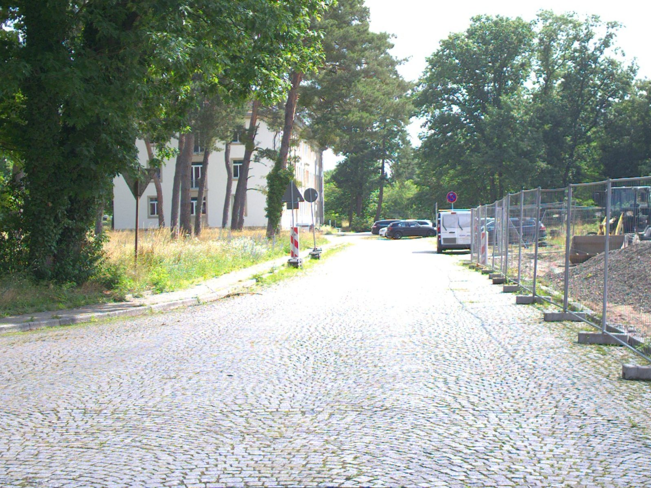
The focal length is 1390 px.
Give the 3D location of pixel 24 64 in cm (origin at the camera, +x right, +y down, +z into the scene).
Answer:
(-602, -357, 2780)

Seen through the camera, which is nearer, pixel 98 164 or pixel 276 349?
pixel 276 349

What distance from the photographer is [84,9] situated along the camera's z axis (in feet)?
79.6

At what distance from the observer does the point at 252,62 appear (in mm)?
29022

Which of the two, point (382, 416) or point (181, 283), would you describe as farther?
point (181, 283)

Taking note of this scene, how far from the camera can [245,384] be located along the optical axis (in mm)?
13173

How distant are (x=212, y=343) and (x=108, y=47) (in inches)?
509

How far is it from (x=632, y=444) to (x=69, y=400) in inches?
193

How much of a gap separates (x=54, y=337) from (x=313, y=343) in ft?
13.9

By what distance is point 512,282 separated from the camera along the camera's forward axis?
30903 mm

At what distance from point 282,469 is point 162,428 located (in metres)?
2.02

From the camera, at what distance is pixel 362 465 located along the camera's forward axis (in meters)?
8.84

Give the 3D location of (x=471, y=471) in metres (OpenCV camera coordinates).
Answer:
(0.91, 1.40, 8.66)

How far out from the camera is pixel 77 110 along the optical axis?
2519cm

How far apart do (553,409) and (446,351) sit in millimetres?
4705

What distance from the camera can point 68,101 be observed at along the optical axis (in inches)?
1038

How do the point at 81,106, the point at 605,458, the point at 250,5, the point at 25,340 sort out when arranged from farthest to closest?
the point at 81,106 > the point at 250,5 > the point at 25,340 > the point at 605,458

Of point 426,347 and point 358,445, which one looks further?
point 426,347

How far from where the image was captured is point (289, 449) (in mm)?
9482

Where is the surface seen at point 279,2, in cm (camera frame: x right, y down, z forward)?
(-94, -489, 2836)

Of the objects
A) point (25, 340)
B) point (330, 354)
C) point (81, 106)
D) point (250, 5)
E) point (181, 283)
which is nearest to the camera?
point (330, 354)

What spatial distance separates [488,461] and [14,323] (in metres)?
14.6

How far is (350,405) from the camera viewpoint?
1149cm
